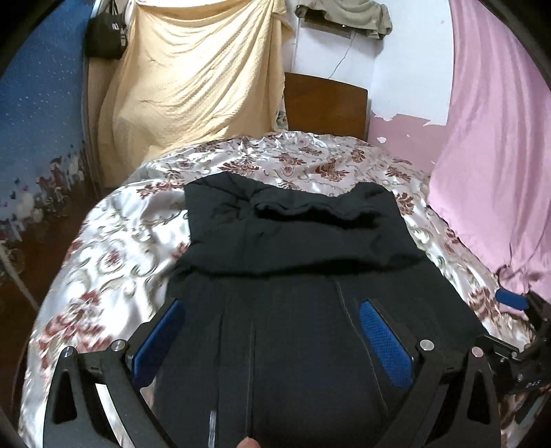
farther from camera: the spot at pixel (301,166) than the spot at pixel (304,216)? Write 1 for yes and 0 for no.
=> 1
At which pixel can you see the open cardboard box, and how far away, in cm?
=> I can't spot any open cardboard box.
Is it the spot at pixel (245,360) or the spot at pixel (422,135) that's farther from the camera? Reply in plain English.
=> the spot at pixel (422,135)
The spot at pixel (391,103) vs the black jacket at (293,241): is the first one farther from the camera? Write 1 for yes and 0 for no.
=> 1
